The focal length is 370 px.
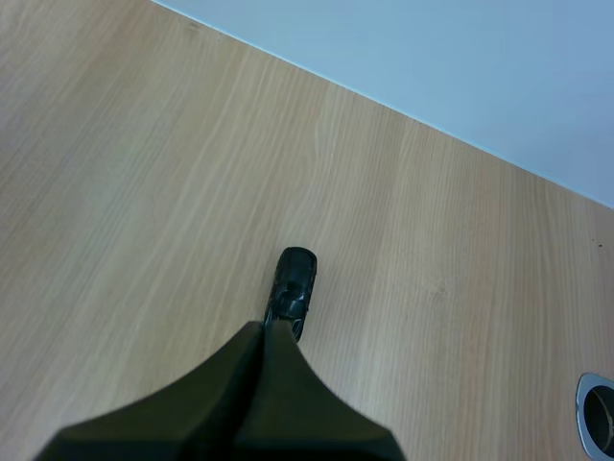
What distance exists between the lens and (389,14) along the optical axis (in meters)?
0.281

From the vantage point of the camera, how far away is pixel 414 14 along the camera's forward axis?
0.905 feet

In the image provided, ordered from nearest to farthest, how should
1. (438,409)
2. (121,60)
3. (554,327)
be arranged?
(438,409) < (121,60) < (554,327)

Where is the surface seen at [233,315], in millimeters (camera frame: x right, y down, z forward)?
(-52, 56, 256)

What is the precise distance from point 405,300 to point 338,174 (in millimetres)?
119

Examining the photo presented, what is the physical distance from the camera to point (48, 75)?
0.908 feet

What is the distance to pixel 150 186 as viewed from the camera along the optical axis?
0.270 m

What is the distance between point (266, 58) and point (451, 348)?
0.301 meters

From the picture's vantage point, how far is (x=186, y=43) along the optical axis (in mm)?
323

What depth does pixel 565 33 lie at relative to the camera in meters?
0.259

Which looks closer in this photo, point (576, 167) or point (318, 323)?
point (318, 323)

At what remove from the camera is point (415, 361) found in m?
0.283

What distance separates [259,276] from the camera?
0.889ft

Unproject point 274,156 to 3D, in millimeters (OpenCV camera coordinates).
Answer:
(-29, -65, 310)

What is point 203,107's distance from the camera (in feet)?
1.004

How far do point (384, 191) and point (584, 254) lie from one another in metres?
0.226

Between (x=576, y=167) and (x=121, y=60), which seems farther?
(x=576, y=167)

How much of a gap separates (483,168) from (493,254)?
0.300ft

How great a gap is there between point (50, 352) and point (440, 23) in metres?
0.345

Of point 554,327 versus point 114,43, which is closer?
point 114,43

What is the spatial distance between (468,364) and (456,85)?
0.236 meters

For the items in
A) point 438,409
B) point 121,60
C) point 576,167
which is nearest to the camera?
point 438,409

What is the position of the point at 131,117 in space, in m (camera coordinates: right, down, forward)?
(-0.137, -0.090, 0.285)
